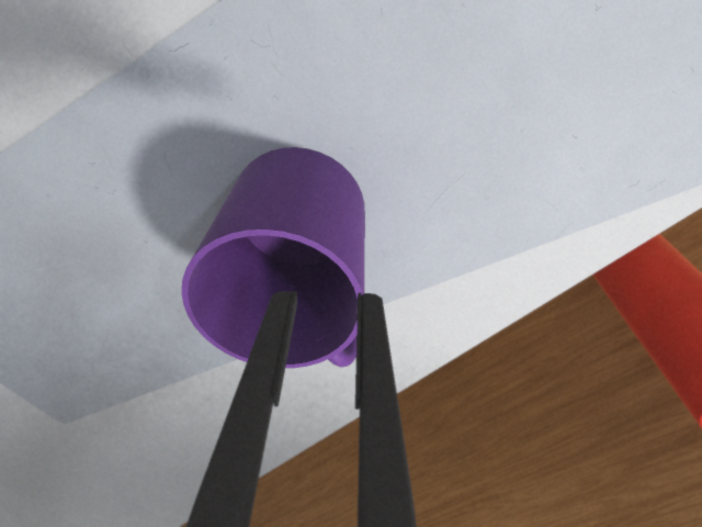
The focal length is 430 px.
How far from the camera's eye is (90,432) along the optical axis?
1.464 feet

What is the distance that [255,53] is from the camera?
23.1cm

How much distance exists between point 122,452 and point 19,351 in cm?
16.4

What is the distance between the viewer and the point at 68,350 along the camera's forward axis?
1.223ft

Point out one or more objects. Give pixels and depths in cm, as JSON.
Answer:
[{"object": "mug", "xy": [271, 265], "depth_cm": 29.7}]

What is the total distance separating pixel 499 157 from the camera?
26.0 centimetres

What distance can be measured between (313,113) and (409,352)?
0.694ft

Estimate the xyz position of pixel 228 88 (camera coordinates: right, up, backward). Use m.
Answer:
(-0.069, 0.099, -0.242)

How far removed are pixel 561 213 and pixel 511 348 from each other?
0.55m

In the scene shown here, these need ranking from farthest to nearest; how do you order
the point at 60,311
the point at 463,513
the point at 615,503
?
the point at 463,513 > the point at 615,503 > the point at 60,311

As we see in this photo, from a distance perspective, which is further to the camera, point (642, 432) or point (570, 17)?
point (642, 432)

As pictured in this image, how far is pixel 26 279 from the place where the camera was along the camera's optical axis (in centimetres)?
32.7

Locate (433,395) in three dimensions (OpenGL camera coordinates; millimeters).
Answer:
(164, -261, -848)

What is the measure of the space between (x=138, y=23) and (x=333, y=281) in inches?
7.01

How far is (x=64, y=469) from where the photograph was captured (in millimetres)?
492

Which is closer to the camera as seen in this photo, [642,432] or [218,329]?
[218,329]

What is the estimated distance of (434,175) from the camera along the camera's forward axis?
26.8cm

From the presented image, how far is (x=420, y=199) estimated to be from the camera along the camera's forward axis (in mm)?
278
